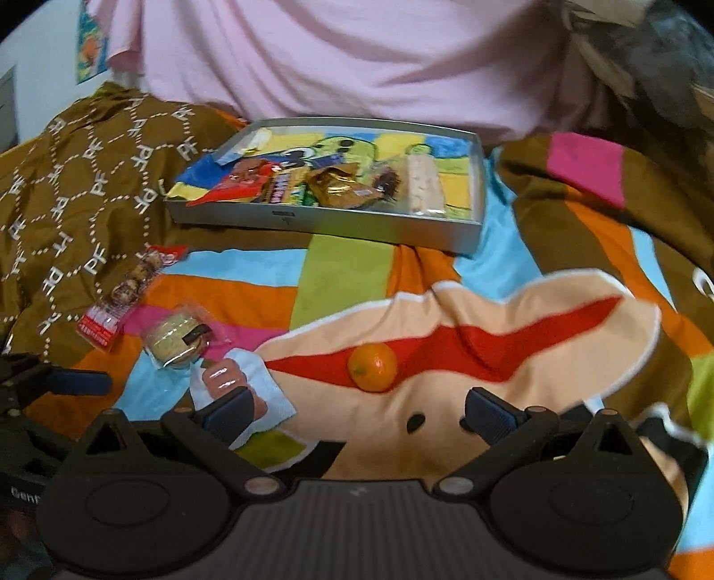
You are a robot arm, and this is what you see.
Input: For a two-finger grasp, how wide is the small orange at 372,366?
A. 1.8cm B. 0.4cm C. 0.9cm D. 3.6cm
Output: D
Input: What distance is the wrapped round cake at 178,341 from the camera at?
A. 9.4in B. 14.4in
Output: A
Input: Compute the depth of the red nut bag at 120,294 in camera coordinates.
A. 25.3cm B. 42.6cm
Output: A
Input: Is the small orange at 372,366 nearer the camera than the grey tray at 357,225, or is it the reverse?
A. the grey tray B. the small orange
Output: B
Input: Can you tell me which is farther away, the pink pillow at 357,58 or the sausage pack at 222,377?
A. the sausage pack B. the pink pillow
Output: B
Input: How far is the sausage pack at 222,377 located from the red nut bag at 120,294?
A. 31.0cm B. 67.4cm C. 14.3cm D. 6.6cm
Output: C
